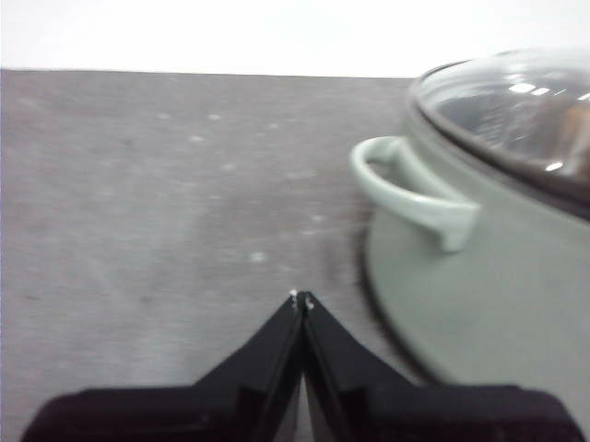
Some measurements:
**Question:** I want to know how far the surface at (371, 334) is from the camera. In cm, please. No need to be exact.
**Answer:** About 27 cm

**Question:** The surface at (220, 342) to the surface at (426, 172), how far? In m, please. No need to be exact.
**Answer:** About 0.16 m

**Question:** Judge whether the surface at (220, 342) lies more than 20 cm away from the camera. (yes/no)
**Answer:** Yes

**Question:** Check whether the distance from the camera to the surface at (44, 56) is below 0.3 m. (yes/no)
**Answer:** No

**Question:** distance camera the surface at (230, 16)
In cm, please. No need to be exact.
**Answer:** About 66 cm

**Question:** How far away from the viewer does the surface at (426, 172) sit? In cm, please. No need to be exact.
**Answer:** About 19 cm

